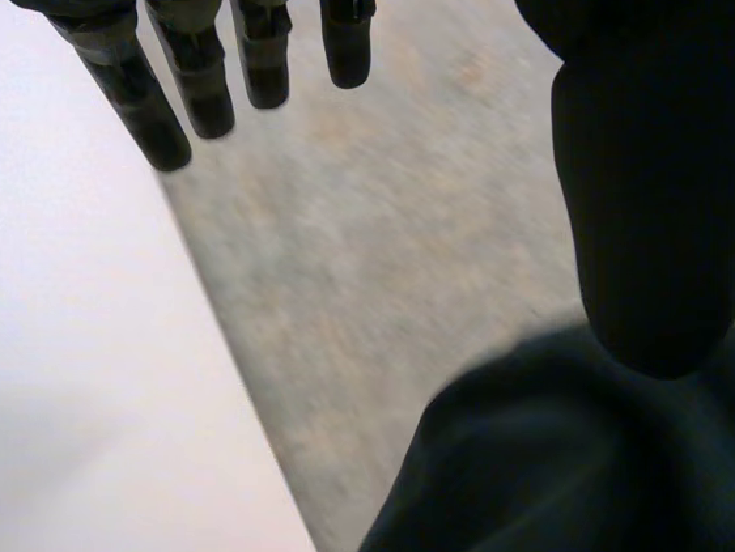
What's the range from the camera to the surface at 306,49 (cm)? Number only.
49.3
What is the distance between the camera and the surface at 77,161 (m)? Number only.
0.468
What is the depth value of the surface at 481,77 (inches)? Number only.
19.3
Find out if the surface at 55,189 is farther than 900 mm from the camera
No
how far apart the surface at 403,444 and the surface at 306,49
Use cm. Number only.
39.6
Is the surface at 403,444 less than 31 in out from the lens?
Yes
